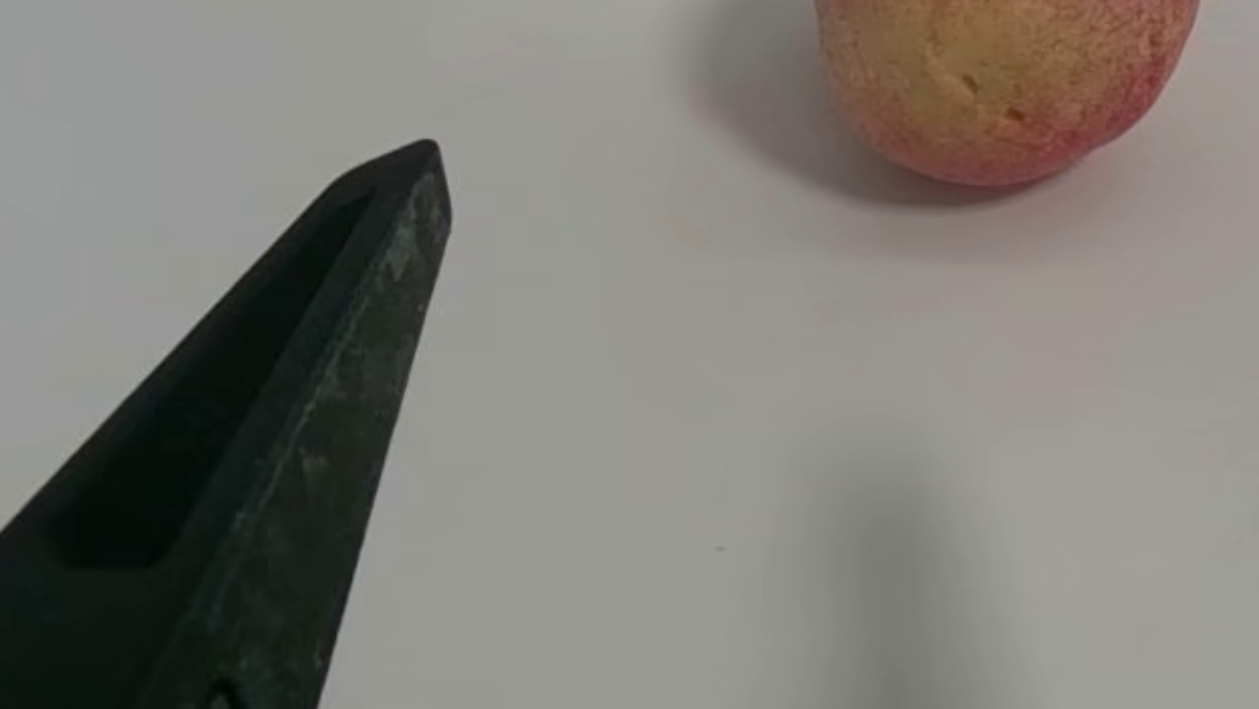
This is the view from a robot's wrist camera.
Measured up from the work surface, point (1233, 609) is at 0.0cm.
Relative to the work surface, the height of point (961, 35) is 4.3cm.
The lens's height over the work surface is 17.4cm.
